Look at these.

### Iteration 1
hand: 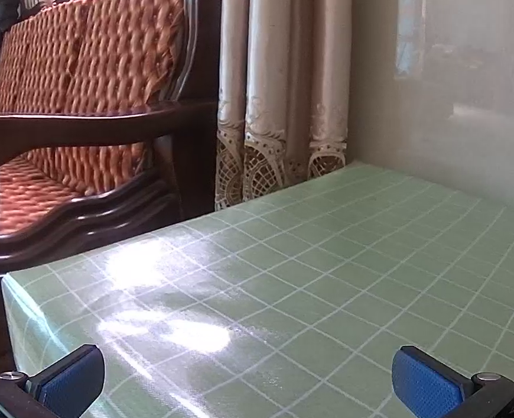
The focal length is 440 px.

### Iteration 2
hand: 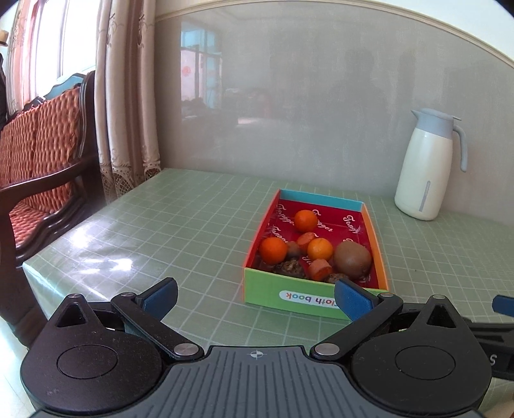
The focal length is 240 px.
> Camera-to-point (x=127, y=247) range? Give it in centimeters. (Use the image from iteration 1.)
around 37.5 centimeters
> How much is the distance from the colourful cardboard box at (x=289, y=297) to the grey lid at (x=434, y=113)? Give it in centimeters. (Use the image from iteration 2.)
around 49.7 centimeters
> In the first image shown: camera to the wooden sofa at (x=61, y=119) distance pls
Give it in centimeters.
around 57.6 centimeters
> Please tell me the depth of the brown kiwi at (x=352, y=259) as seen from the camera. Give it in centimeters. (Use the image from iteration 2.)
around 30.4 centimeters
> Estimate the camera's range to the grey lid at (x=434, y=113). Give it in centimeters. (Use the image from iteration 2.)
around 37.9 centimeters
